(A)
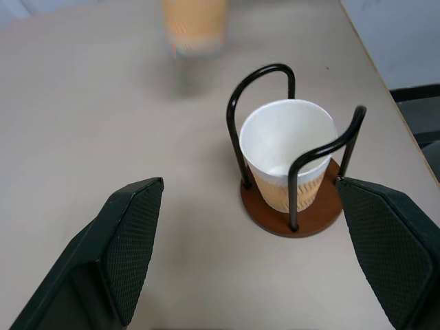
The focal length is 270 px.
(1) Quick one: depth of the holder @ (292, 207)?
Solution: Around 22.0 cm.
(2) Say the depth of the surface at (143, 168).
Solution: 33.1 cm, roughly.
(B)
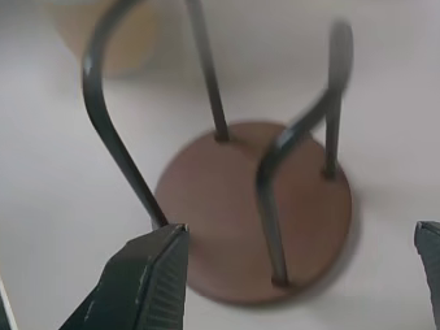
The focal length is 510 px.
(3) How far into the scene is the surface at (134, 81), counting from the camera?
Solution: It's about 33.4 cm away.
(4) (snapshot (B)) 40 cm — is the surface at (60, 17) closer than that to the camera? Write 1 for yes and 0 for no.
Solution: 1
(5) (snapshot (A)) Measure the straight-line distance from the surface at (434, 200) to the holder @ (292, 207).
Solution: Roughly 14.4 cm in a straight line.
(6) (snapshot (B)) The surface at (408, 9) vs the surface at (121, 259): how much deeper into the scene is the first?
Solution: It's 25.3 cm farther away.
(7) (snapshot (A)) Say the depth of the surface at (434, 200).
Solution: Around 24.9 cm.
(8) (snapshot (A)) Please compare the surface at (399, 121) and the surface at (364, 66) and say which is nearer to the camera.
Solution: Going with the surface at (399, 121).
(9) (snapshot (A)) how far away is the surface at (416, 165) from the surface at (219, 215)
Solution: Straight line: 20.8 cm.
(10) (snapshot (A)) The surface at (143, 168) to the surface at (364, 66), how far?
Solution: Estimated: 32.4 cm.
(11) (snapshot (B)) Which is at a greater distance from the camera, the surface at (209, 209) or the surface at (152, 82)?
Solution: The surface at (152, 82), I'd say.
